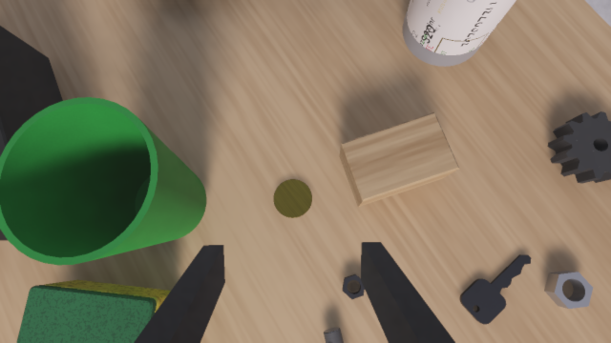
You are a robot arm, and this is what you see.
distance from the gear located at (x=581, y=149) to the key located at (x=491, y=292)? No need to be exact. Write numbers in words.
Ten centimetres
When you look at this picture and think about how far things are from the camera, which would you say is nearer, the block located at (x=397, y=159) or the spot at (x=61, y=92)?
The block located at (x=397, y=159)
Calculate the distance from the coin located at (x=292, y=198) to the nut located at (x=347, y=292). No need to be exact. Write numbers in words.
Seven centimetres
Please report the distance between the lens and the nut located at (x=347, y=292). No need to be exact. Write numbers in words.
Twenty-one centimetres
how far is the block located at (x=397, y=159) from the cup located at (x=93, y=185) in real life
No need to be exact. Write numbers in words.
Seventeen centimetres
